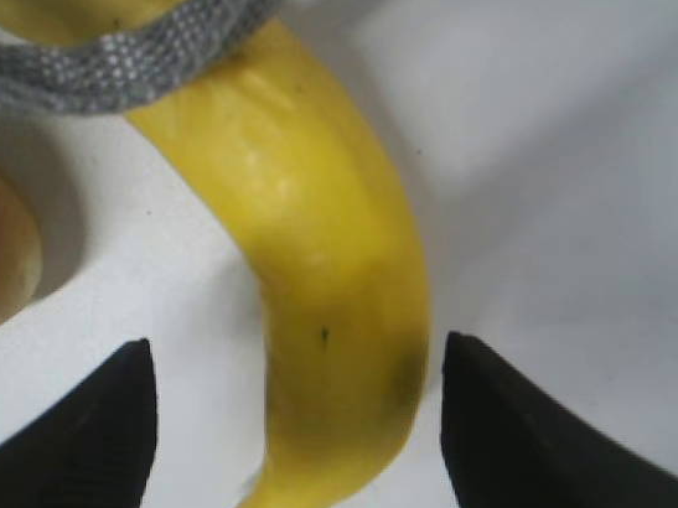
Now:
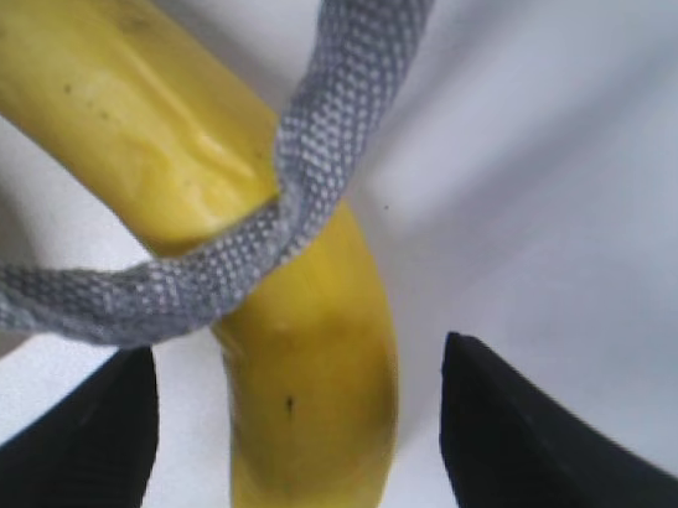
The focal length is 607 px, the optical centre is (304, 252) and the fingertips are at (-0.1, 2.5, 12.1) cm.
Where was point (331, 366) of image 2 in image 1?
[365, 300]
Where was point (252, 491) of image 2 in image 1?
[286, 421]
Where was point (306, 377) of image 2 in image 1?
[341, 309]
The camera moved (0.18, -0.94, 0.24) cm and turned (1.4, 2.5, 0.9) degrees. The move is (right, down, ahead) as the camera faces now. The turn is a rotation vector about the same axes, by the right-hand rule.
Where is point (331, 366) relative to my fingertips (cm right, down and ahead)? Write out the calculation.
Match in image 1: (365, 300)
Lens distortion: small
With the camera's turn undone = (365, 300) rotated by (-1.4, -2.5, -0.9) degrees = (339, 314)
Shift in y = 314 - 366 = -52 px
Pixels from centre = 314 - 252 = 62 px
Depth = (focal length * move down - pixels from centre * move ahead) / shift = (607 * (-0.94) - 62 * 0.24) / (-52) = (-570.58 - 14.88) / (-52) = -585.46 / (-52) = 11.3 cm
Right of the camera = (x - centre x) * depth / focal length = (331 - 304) * 11.3 / 607 = 0.5 cm
Down from the camera = (y - centre y) * depth / focal length = (366 - 252) * 11.3 / 607 = 2.1 cm
From the fingertips = (right, down, depth) - fingertips = (0.5, 2.1, 11.3) - (-0.1, 2.5, 12.1) = (0.6, -0.4, -0.8) cm
Between the fingers? yes
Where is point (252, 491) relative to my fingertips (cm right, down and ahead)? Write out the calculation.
Match in image 1: (286, 421)
Lens distortion: small
With the camera's turn undone = (286, 421) rotated by (-1.4, -2.5, -0.9) degrees = (262, 438)
Shift in y = 438 - 491 = -53 px
Pixels from centre = 438 - 252 = 186 px
Depth = (focal length * move down - pixels from centre * move ahead) / shift = (607 * (-0.94) - 186 * 0.24) / (-53) = (-570.58 - 44.64) / (-53) = -615.22 / (-53) = 11.6 cm
Right of the camera = (x - centre x) * depth / focal length = (252 - 304) * 11.6 / 607 = -1.0 cm
Down from the camera = (y - centre y) * depth / focal length = (491 - 252) * 11.6 / 607 = 4.6 cm
From the fingertips = (right, down, depth) - fingertips = (-1.0, 4.6, 11.6) - (-0.1, 2.5, 12.1) = (-0.9, 2.1, -0.5) cm
Between the fingers? maybe
